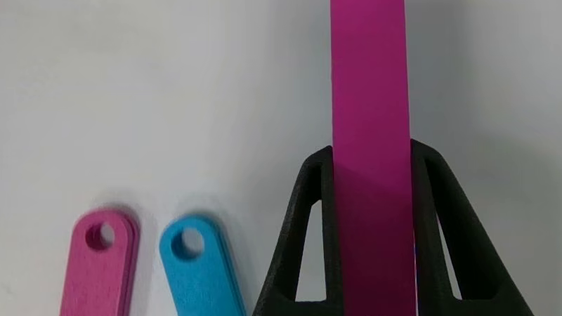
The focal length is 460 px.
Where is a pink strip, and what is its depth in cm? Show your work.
Location: (371, 97)
Opposite edges: (332, 151), (411, 148)
Apparent size = sqrt((411 - 332)^2 + (151 - 148)^2) = 79 px
Physical size ≈ 2.0 cm
Depth = focal length * physical size / apparent size = 460 * 2.0 / 79 = 11.6 cm
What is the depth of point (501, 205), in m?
0.15
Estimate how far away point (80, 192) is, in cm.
14.7
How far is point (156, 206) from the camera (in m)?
0.15
